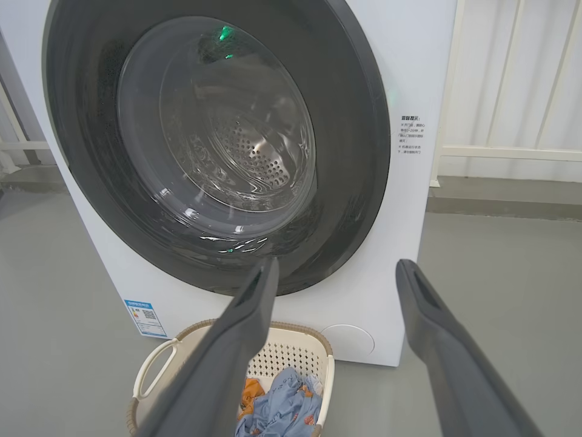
Operator: distance from the spot at pixel <187, 252> to the spot at pixel <3, 187>? Report lengths in cm.
Robot: roughly 157.8 centimetres
Operator: I'd like the distance from the camera to the spot at pixel <209, 145>. Report lengths in cm.
Robot: About 49.5 centimetres.
Operator: Measure the spot at pixel <209, 145> to the door @ <358, 152>, straight line. Report lengths in cm.
Robot: They're about 26.5 centimetres apart.
Operator: Which one is closer to the lens, the door @ <358, 152> or the spot at pixel <3, 187>, in this image?
Robot: The door @ <358, 152> is in front.
Operator: Checking: how far is the spot at pixel <73, 277> from the spot at pixel <561, 340>? Report lengths in cm.
Robot: My estimate is 127.4 centimetres.
Operator: Camera-to-spot at pixel <532, 220> range? Report lengths in cm.
Robot: 102.3 centimetres or so.
